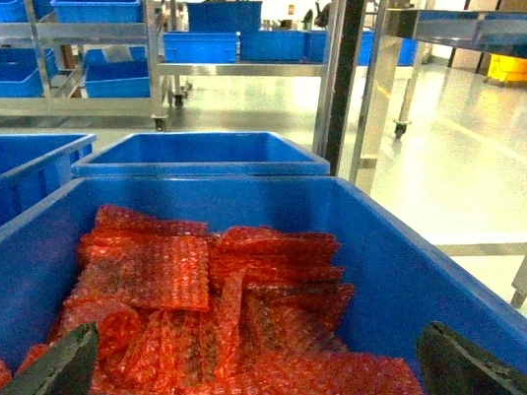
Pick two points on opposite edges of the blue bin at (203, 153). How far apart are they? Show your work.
Physical size ≈ 35.1 cm
Edges: (90, 154), (311, 153)
Apparent size = √((311 − 90)² + (154 − 153)²) = 221 px
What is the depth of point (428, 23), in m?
0.638
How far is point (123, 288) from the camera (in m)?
0.382
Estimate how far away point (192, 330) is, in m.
0.340
